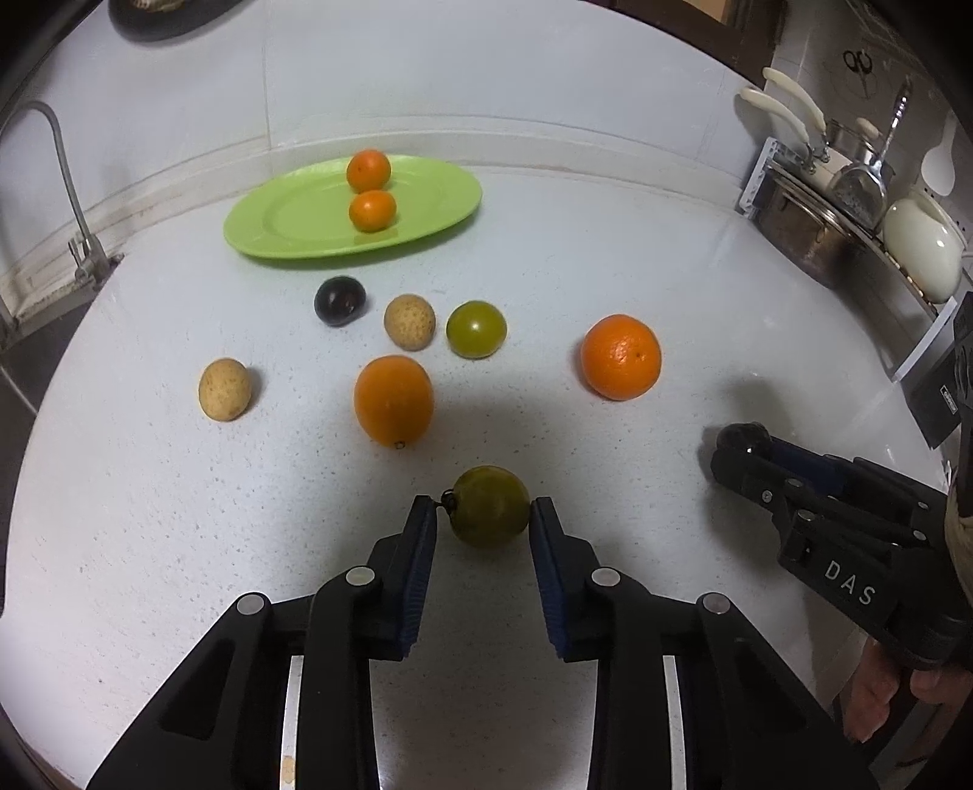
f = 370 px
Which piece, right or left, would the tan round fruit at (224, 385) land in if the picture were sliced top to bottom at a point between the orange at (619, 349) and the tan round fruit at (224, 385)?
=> left
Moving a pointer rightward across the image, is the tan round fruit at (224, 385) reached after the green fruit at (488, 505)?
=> no
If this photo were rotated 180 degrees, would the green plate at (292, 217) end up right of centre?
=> yes
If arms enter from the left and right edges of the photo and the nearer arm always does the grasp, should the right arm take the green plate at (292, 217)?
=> no
